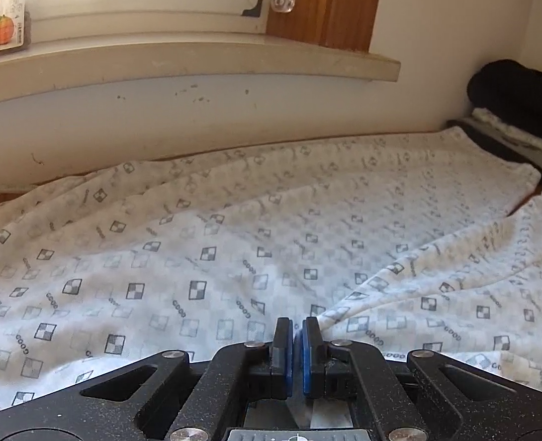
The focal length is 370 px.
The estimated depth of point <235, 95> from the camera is 35.2 centimeters.
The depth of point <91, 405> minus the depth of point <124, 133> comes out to -24.1 centimeters.
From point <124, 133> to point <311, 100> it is 21.1 centimeters.
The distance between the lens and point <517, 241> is 27.9 centimeters.
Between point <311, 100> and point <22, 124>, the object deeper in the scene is point <311, 100>.
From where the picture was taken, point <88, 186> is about 24.1 centimeters away.
